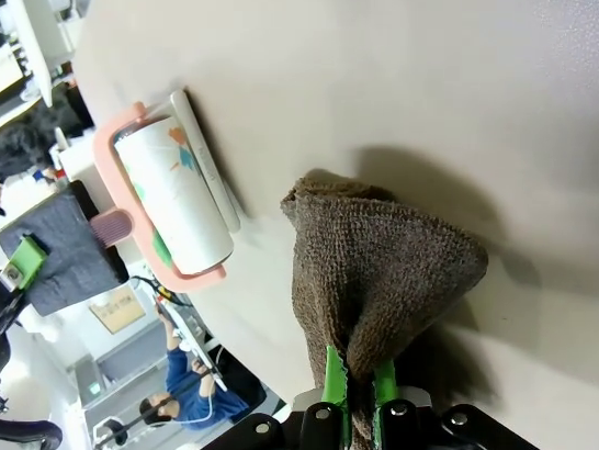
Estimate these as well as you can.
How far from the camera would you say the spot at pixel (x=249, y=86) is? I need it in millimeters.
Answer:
That's 187 millimetres.
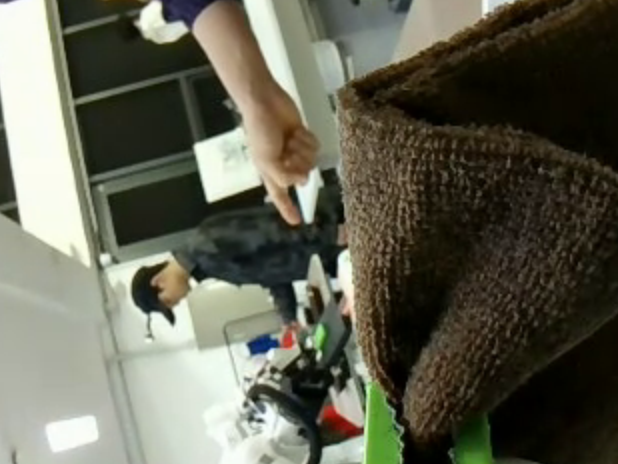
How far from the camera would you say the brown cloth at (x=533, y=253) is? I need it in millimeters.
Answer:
That's 106 millimetres.
